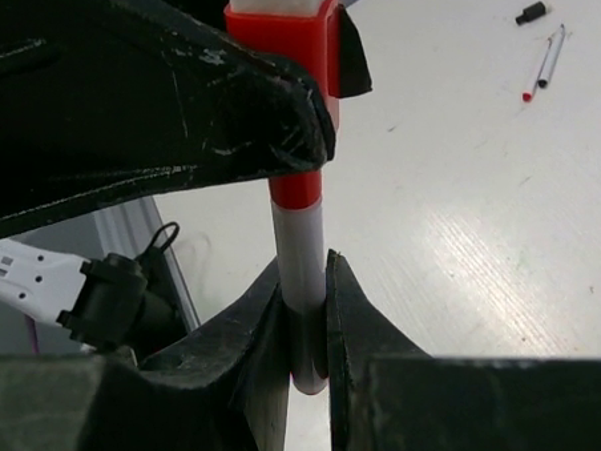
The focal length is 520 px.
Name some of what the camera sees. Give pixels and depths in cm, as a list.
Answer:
- white pen [298,237]: 9.9 cm

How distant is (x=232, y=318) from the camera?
96 millimetres

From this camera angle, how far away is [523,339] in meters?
0.465

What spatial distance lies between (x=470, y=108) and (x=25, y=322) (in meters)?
0.629

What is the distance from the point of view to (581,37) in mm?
560

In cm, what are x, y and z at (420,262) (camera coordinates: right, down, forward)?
(12.4, 3.8, 53.3)

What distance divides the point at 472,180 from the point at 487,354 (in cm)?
18.1

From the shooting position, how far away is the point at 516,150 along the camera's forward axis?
539 millimetres

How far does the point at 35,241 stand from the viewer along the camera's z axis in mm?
783

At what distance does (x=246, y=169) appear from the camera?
0.253ft

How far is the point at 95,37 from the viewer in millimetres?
67

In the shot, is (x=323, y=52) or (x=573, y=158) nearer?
(x=323, y=52)

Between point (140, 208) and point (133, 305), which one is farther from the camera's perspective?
point (140, 208)

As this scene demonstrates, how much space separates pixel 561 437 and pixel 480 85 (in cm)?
61.5

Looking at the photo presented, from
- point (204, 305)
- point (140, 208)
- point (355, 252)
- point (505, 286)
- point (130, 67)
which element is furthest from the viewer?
point (140, 208)

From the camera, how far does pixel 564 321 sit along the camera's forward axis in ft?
1.499

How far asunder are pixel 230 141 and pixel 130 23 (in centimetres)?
2.0

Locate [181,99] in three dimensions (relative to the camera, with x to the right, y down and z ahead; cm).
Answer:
(-1.6, -1.7, 7.1)
